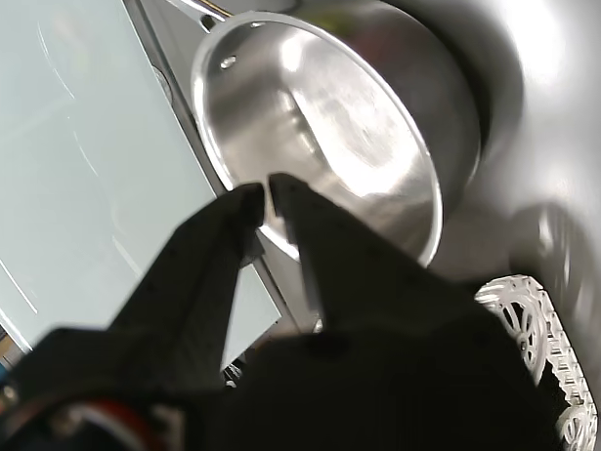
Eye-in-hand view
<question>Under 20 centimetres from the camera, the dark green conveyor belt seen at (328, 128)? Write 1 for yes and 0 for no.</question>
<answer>This image doesn't seem to have a dark green conveyor belt in it.</answer>
<question>Guess how far the saucepan seen at (321, 126) is from the lens. (Unit: cm)</question>
<answer>37 centimetres</answer>
